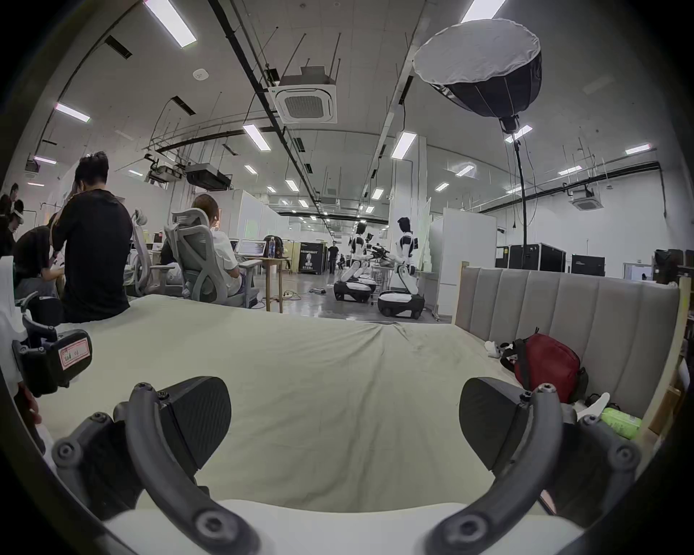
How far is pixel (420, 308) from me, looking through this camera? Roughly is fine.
around 115 inches
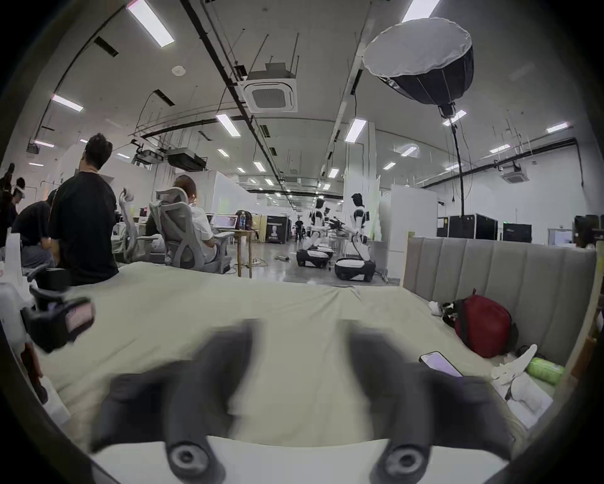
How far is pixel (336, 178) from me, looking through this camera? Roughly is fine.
around 280 inches
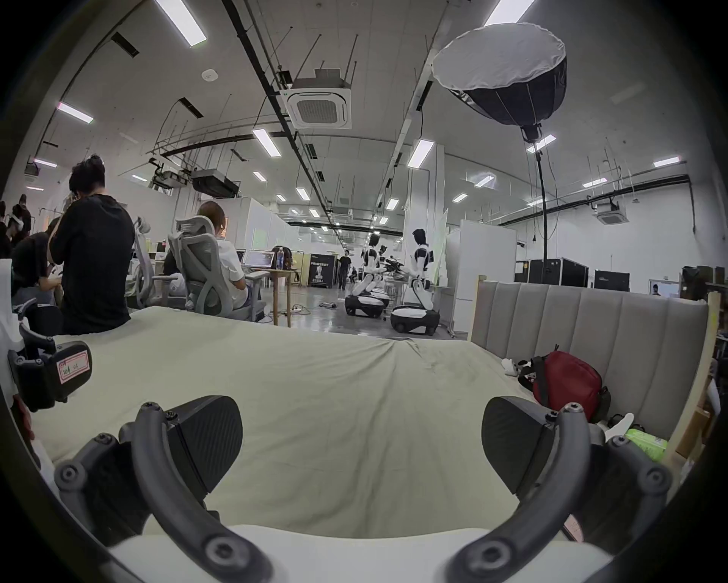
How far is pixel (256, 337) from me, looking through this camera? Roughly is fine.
around 33 inches
